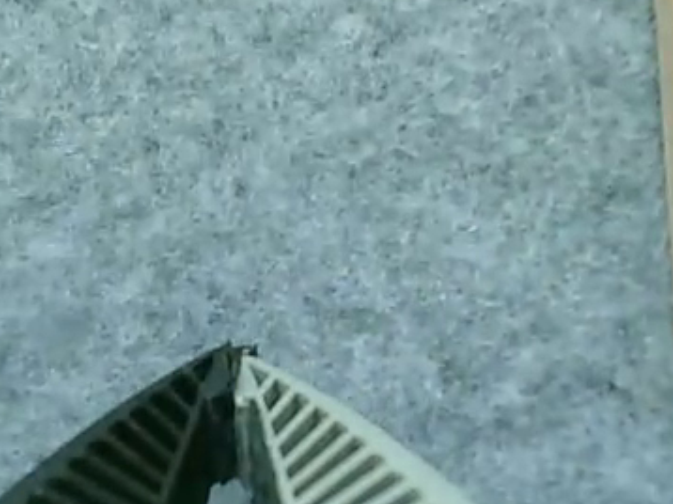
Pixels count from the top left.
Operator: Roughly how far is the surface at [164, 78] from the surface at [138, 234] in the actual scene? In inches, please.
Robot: approx. 1.0 inches
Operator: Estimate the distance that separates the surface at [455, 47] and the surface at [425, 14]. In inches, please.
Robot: approx. 0.3 inches
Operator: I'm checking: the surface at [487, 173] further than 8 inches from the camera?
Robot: no
